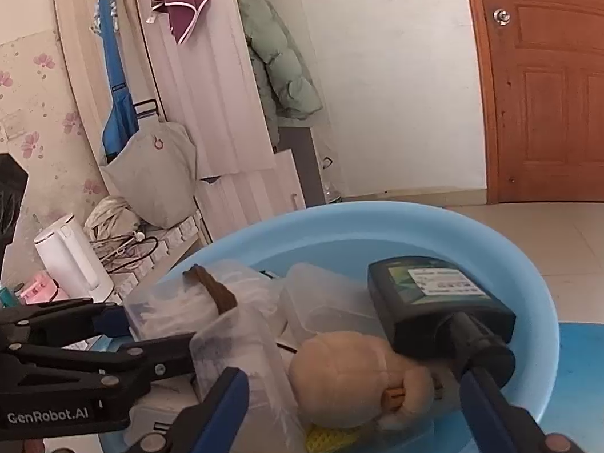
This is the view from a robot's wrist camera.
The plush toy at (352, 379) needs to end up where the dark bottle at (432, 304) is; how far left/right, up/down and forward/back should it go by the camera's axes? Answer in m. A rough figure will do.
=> right 0.04 meters, up 0.03 meters, forward 0.02 meters
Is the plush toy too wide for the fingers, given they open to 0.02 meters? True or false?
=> true
